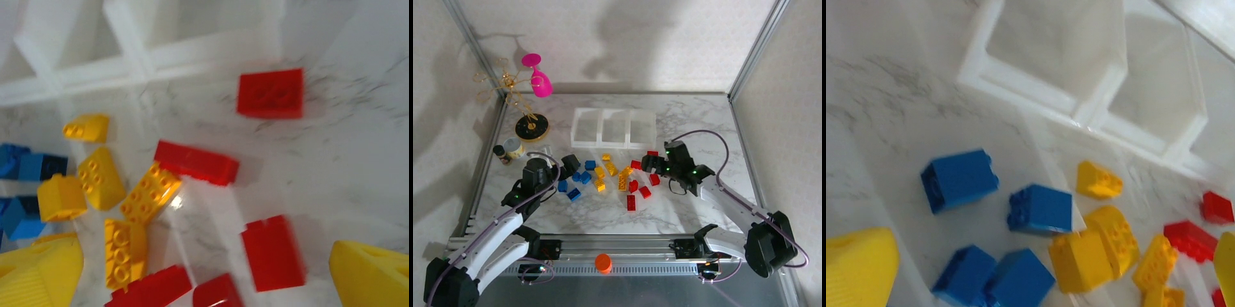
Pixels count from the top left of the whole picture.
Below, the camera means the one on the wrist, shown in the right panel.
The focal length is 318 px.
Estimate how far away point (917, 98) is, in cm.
24.5
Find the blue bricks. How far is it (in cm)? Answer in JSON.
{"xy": [960, 179], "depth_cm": 20.8}
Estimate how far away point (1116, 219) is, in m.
0.294
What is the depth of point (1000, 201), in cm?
25.4
